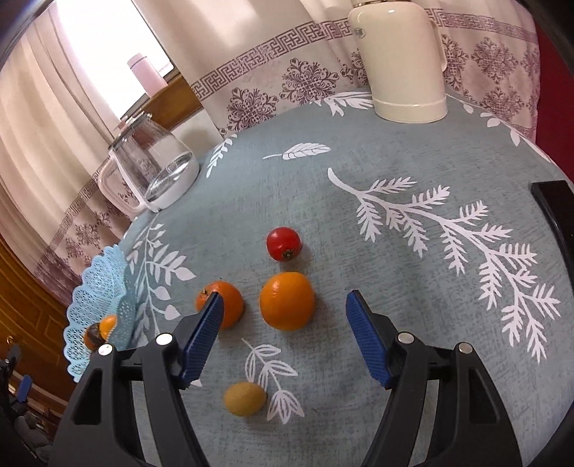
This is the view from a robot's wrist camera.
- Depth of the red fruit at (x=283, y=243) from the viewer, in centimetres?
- 17.8 centimetres
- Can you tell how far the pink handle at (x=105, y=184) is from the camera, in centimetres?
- 30.8 centimetres
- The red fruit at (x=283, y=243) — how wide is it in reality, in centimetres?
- 3.0 centimetres
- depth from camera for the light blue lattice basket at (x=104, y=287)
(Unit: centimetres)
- 27.9 centimetres
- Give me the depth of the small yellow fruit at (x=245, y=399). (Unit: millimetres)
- 111 millimetres
